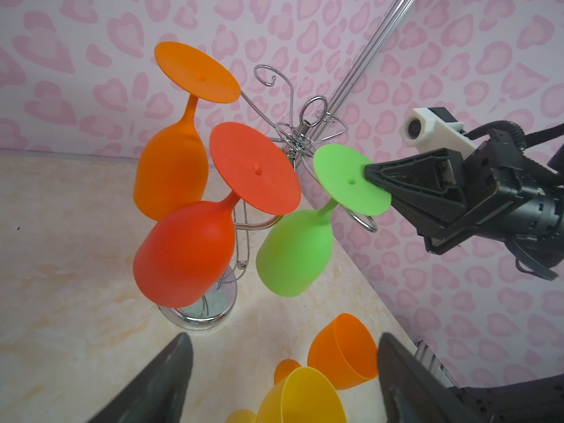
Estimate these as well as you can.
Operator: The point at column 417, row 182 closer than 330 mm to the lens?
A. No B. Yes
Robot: B.
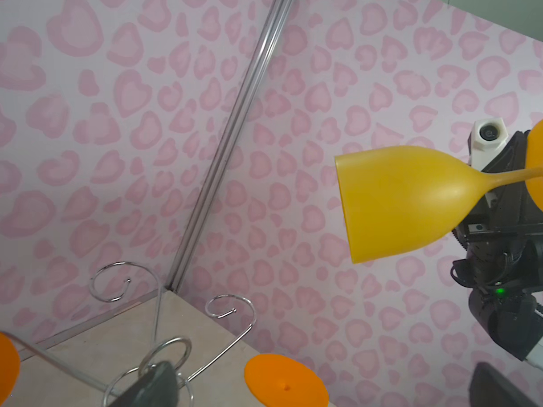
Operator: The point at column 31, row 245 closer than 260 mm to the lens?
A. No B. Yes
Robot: A.
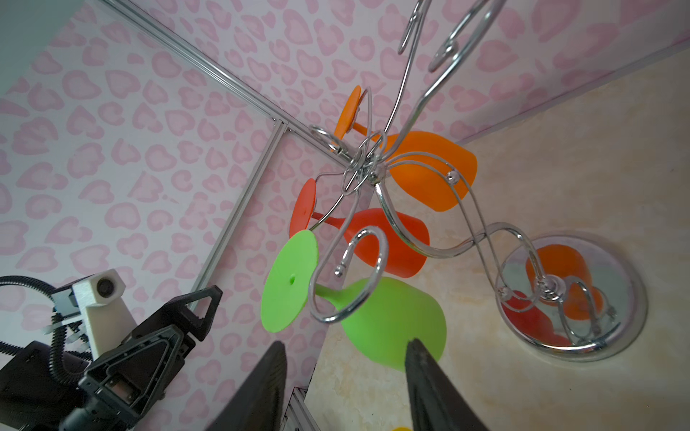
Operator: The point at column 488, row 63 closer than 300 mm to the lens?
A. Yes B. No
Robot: B.
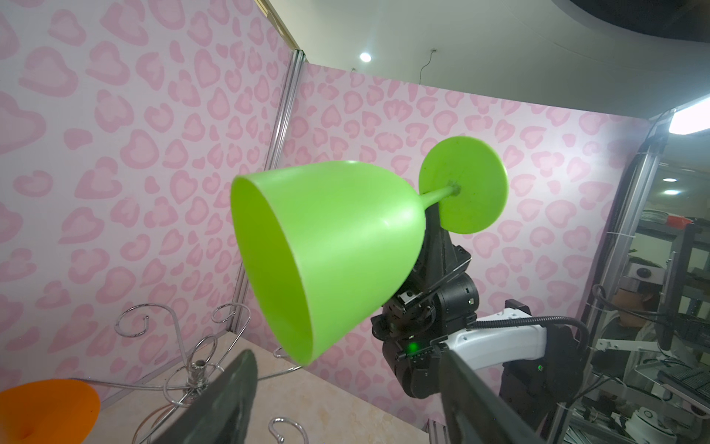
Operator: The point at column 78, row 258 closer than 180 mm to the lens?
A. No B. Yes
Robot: A.
